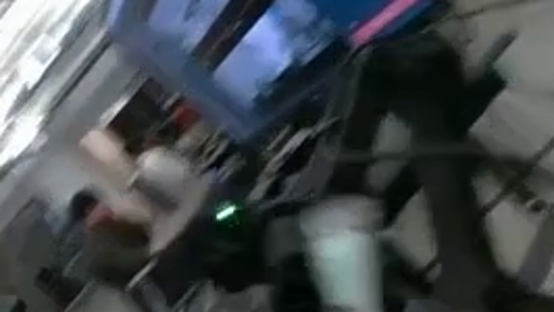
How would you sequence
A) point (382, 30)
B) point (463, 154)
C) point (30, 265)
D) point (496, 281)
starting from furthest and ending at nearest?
point (30, 265) > point (382, 30) > point (463, 154) > point (496, 281)

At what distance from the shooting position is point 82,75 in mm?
4993

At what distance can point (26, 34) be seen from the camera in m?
4.704

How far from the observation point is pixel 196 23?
1215 millimetres

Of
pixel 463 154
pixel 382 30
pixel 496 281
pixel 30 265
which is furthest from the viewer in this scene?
pixel 30 265

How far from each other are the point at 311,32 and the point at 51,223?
4.333 meters

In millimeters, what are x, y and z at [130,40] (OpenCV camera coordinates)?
(-312, -245, 1421)

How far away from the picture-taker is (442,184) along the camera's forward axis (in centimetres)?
62.7

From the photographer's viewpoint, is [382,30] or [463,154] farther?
[382,30]

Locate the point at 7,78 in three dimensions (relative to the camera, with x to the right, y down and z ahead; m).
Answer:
(-1.948, -0.577, 4.698)

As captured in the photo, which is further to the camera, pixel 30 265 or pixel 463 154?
pixel 30 265

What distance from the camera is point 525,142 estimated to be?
3234mm

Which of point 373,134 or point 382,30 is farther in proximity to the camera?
point 382,30

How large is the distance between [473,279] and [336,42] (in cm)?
54.7

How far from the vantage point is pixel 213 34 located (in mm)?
1214

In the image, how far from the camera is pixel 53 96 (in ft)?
16.143

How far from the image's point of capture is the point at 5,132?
478.9 centimetres

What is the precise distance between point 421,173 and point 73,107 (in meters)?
4.671

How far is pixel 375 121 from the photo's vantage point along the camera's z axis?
60.5 centimetres

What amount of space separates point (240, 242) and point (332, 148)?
0.150 m

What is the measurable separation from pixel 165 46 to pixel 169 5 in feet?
0.469

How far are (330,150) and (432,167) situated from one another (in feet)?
0.389

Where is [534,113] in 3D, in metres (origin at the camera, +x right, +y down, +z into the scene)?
(1.163, -0.187, 3.419)
